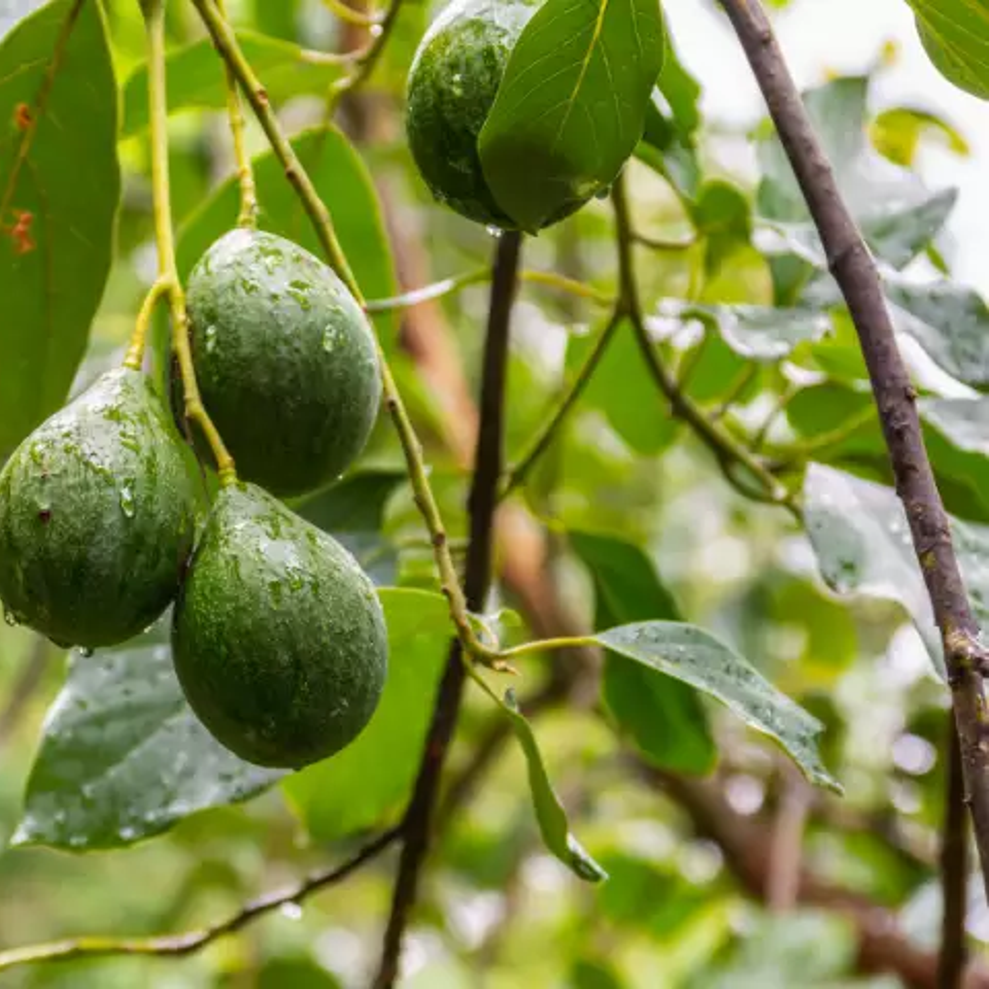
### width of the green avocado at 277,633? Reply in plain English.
The green avocado at 277,633 is approximately 7.1 centimeters in width.

